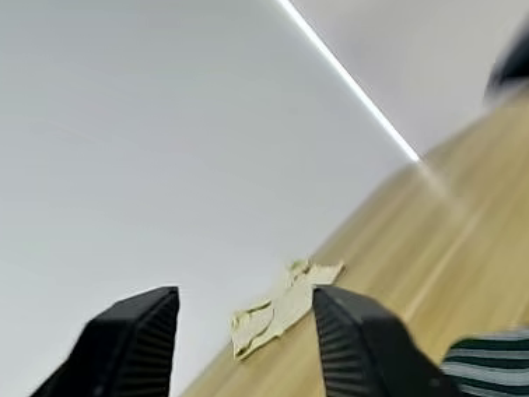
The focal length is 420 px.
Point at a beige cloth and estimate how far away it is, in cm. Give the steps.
Location: (272, 316)
Edge pixels: (234, 344), (326, 265)
Apparent span = sqrt((326 - 234)**2 + (344 - 265)**2) = 121 px
True span ~ 21.9 cm
Depth = focal length * true span / apparent span = 420 * 21.9 / 121 = 76.0 cm
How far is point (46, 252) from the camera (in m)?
0.653
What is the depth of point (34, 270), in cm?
64.0
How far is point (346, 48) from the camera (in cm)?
93.6
